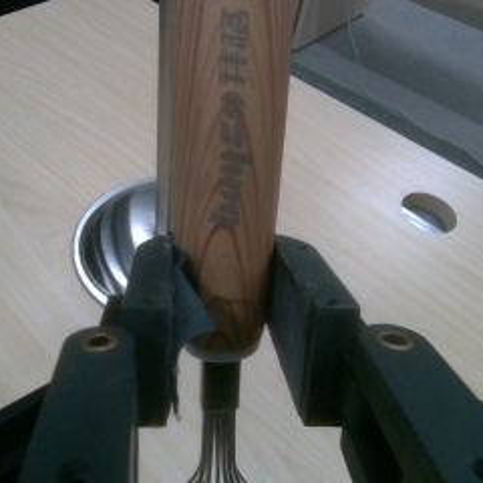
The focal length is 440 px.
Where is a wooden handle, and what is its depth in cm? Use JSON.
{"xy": [228, 37], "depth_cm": 8.3}
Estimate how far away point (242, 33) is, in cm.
8.3
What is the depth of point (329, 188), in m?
0.41
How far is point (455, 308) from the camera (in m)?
0.34
